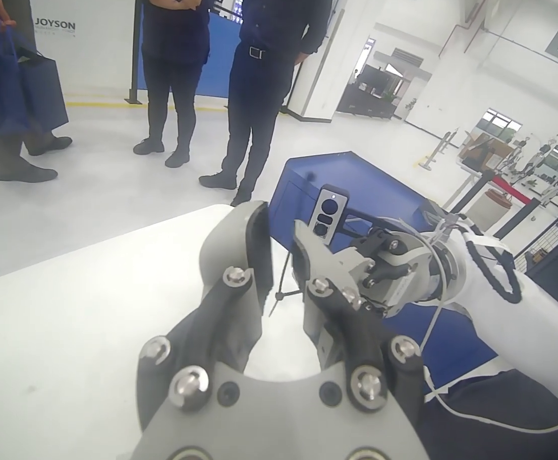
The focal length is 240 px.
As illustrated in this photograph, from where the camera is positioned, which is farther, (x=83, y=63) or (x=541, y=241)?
(x=83, y=63)

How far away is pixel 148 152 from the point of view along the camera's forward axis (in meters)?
2.025

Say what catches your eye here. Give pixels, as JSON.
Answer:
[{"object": "thin black zip tie", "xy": [282, 278]}]

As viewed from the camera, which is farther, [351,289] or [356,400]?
[351,289]

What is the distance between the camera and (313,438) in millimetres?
51

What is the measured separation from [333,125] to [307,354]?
5129 millimetres

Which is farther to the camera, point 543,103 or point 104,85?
point 543,103

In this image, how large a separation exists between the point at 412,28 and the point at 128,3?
5.643m

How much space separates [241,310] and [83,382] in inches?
13.58

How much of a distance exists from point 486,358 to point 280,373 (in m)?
0.426

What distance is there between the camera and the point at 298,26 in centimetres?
115.0

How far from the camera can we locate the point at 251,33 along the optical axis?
118.7 cm

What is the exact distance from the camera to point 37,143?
1.542m

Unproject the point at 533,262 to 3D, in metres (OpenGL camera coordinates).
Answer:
(1.699, -0.222, -1.477)

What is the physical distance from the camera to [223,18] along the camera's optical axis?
9.559 ft

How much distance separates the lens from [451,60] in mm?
5008

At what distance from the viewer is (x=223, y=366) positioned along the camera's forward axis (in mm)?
66

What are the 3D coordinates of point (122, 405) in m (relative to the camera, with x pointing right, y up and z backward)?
(-0.190, -0.214, -0.284)
